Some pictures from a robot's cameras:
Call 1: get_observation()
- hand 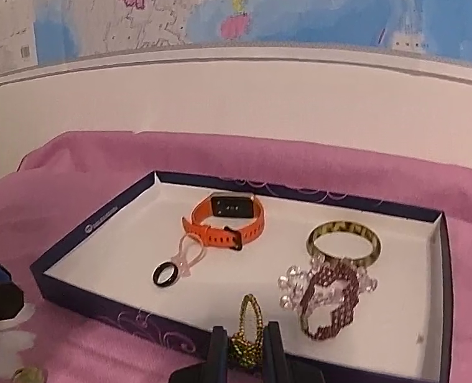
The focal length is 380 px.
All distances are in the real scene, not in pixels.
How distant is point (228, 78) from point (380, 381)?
approx 36.6 cm
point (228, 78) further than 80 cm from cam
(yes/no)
no
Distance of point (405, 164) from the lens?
About 37.8 cm.
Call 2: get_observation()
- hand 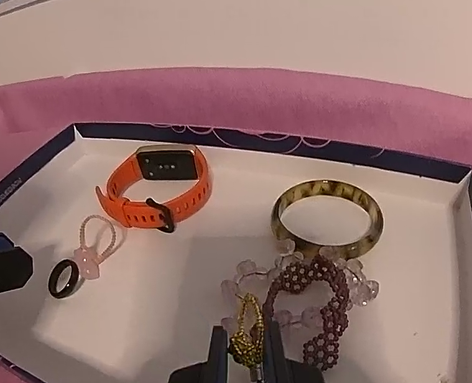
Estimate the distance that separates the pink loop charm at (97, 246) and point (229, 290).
~9.0 cm
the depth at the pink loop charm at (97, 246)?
The camera is 21.4 cm from the pink loop charm at (97, 246).
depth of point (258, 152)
Roughly 24.6 cm.
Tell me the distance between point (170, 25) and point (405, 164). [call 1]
I get 31.9 cm.
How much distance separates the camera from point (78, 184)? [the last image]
The depth is 26.8 cm.
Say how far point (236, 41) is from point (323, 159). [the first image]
roughly 16.7 cm
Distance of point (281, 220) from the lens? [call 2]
21.2 cm from the camera.
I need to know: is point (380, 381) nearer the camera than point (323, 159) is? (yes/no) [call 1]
yes
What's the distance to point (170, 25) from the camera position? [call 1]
43.7 cm, roughly.
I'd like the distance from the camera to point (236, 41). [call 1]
Approximately 41.5 cm.
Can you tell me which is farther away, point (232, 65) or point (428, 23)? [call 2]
I'd go with point (232, 65).
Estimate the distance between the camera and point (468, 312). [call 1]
Roughly 23.0 cm.
